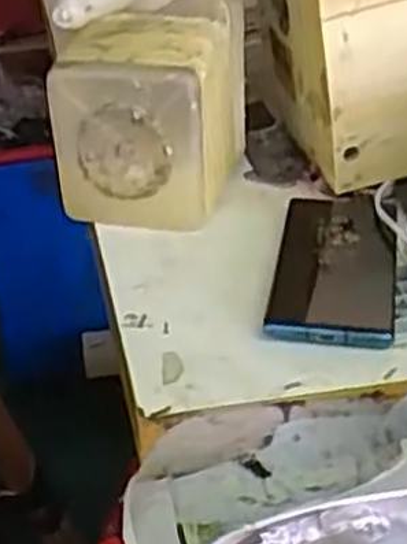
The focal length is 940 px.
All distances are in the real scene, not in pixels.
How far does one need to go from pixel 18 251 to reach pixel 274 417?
114.7cm

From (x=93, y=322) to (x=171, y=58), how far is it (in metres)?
1.054

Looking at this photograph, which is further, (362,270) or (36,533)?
(36,533)

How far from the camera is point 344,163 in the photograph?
2.197 feet

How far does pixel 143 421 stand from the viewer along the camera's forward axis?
0.493 m

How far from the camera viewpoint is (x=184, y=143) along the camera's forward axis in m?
0.608

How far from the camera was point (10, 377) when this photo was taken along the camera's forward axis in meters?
1.641

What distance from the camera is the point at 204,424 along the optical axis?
1.633 ft

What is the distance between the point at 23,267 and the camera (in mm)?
1600

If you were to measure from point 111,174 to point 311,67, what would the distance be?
16.5cm

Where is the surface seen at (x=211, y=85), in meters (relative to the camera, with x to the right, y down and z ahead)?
(0.005, -0.121, 0.626)

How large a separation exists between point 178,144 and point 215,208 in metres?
0.078

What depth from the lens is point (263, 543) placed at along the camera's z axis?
1.221 ft

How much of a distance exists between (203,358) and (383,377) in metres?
0.099

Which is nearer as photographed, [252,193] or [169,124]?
[169,124]

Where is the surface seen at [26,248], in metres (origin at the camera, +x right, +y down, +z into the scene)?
(-0.302, -0.040, 1.588)

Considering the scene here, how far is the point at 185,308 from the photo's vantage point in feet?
1.873

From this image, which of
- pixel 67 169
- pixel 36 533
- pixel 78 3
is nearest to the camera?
pixel 78 3

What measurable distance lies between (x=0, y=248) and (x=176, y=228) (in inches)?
39.28

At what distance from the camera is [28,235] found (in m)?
1.574

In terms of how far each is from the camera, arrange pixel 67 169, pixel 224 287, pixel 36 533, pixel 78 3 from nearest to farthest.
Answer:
1. pixel 78 3
2. pixel 224 287
3. pixel 67 169
4. pixel 36 533

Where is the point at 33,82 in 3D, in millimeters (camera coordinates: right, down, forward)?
(-298, -331, 1650)

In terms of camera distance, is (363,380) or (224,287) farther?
(224,287)
